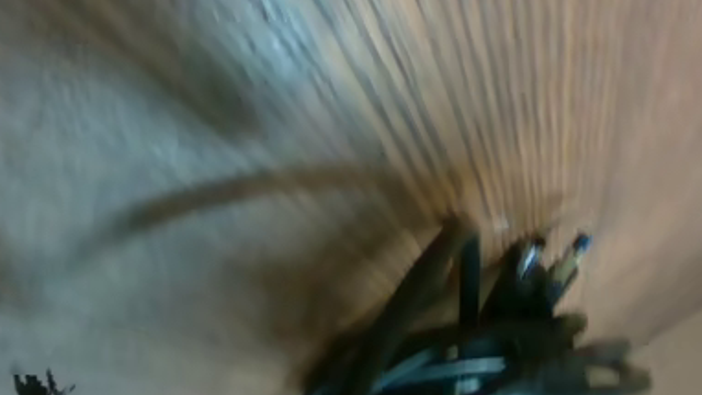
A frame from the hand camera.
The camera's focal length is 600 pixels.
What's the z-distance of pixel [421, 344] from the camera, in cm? 17.1cm
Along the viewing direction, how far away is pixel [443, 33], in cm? 9.8cm
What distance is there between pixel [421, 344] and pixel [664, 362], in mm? 765mm
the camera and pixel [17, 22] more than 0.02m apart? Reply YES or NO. YES
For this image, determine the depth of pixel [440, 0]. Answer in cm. 9.2cm
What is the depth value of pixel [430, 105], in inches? 4.4in
